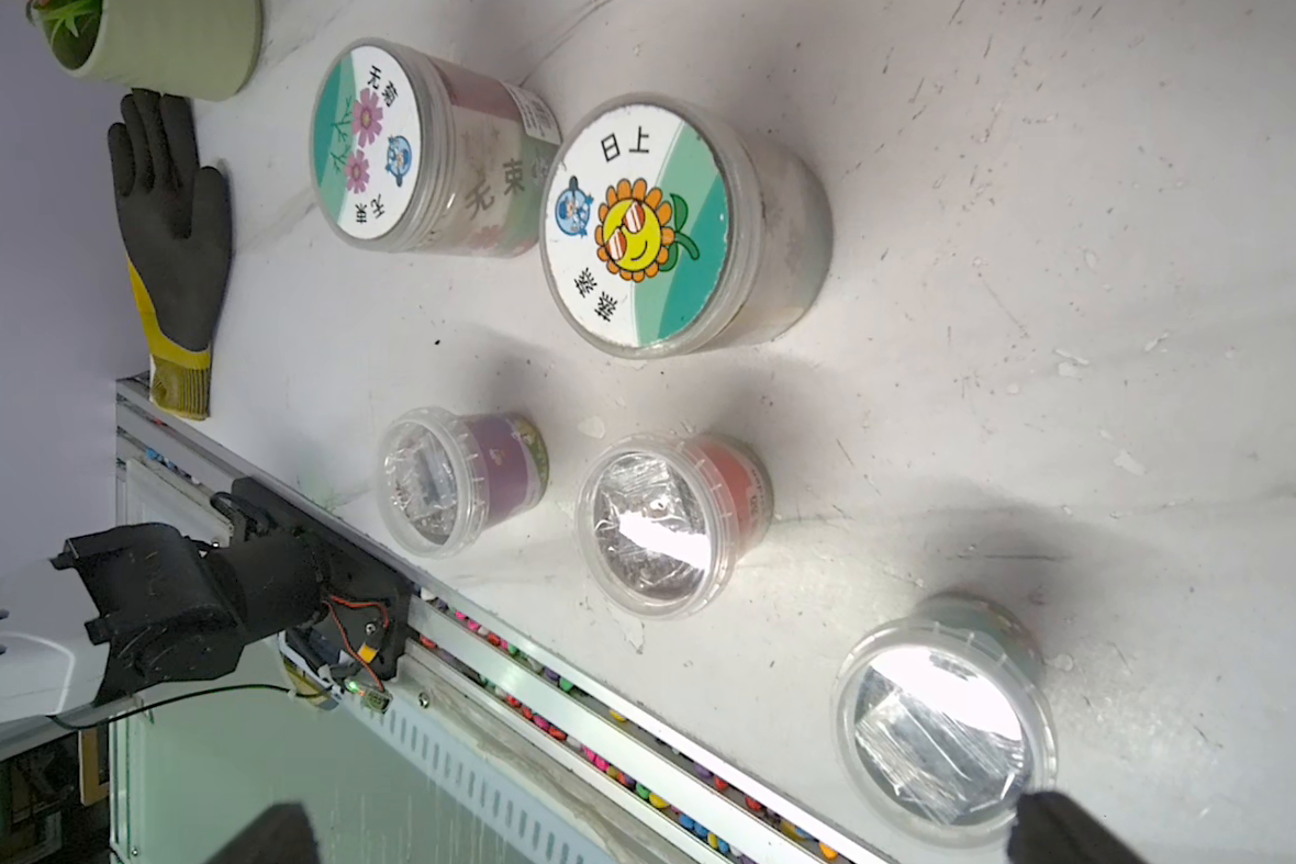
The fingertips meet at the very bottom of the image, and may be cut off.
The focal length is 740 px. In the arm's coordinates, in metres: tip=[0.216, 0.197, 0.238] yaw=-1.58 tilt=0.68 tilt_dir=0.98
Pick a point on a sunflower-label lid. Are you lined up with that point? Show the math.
Sunflower-label lid: at (638, 197)
Spot straight below the gripper: (993, 505)
Gap right in the image ≈ -0.100 m
Gap up in the image ≈ 0.102 m
Image right, in the arm's axes = (cos(yaw), sin(yaw)) = (cos(-1.58), sin(-1.58)) = (-0.009, -1.000)
Image up, in the arm's axes = (-sin(yaw), cos(yaw)) = (1.000, -0.009)
Move = gap right * image right + gap up * image up = -0.100 * (-0.009, -1.000) + 0.102 * (1.000, -0.009) = (0.103, 0.099) m
New position = tip + move = (0.216, 0.197) + (0.103, 0.099) = (0.319, 0.296) m
Length of the move = sqrt(0.103^2 + 0.099^2) = 0.143 m
Lined up (within 0.02 m)? 0.143 >= 0.02, so no
